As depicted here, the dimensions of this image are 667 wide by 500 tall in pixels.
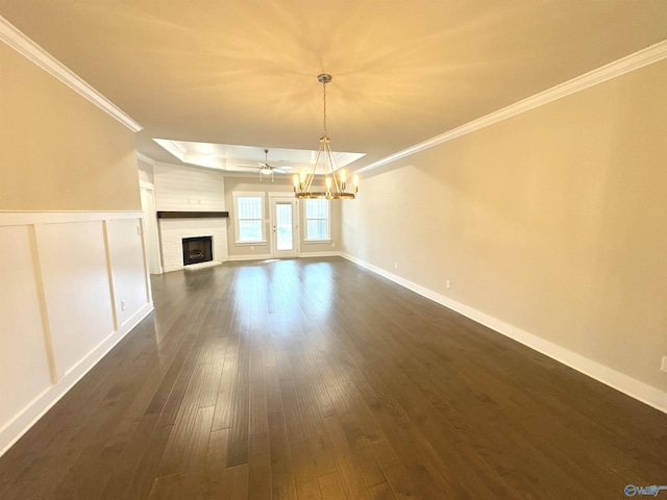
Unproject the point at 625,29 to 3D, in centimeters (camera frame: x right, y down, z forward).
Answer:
(193, -146, 175)

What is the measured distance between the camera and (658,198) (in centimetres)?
198

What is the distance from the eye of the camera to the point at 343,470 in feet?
4.99

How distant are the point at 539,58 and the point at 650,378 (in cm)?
264

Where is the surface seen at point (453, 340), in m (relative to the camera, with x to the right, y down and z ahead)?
(1.40, 1.05, 3.09)

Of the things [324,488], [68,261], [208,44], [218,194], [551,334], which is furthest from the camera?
[218,194]

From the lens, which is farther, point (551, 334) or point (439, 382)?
point (551, 334)

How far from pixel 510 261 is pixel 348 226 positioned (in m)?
5.40

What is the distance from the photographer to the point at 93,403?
2074 mm

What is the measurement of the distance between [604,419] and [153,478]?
9.76ft

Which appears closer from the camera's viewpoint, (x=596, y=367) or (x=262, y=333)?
(x=596, y=367)

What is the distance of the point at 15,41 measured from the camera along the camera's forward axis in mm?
1765

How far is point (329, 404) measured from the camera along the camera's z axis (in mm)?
2047

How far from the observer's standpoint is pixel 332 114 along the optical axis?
3250mm

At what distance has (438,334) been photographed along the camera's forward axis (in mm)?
3221

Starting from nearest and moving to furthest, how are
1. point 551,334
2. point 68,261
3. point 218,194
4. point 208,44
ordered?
point 208,44
point 68,261
point 551,334
point 218,194

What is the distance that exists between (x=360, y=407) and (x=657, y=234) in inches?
102

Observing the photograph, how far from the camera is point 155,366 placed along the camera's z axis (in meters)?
2.56

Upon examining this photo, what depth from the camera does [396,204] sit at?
555 centimetres

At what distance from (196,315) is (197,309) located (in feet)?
0.72

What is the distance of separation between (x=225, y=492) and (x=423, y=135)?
14.9 ft

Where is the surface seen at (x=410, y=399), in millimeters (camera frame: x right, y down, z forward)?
(609, 1190, 2105)

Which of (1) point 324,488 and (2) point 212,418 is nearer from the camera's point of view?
(1) point 324,488
